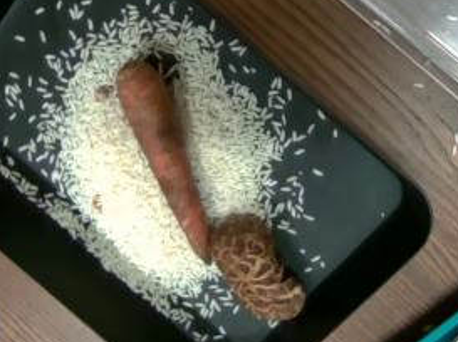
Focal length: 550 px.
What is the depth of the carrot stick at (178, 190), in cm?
32.1
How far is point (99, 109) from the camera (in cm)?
32.4
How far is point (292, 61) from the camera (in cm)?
30.5
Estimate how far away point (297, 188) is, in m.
0.317
